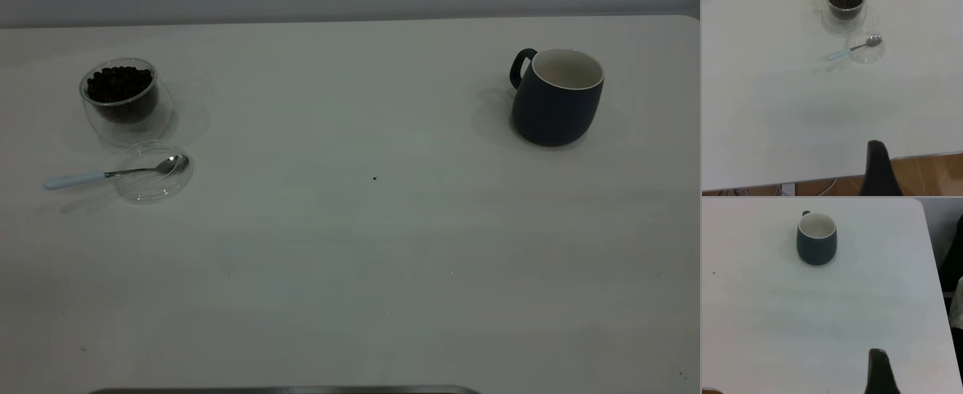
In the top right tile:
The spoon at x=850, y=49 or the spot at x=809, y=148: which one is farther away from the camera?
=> The spoon at x=850, y=49
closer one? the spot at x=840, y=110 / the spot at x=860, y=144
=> The spot at x=860, y=144
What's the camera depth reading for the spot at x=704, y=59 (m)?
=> 0.554 m
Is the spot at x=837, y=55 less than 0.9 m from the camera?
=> Yes
